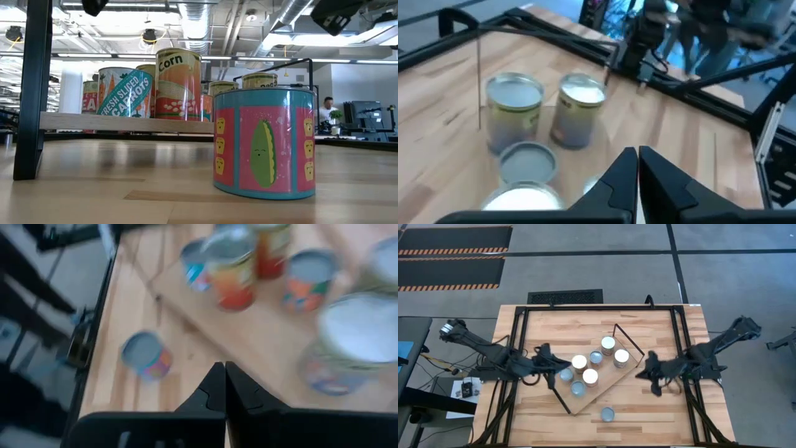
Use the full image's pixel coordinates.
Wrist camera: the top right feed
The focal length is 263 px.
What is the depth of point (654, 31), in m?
0.612
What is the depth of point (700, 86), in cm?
66.1
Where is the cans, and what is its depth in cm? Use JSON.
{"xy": [580, 110], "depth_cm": 34.9}
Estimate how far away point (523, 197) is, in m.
0.223
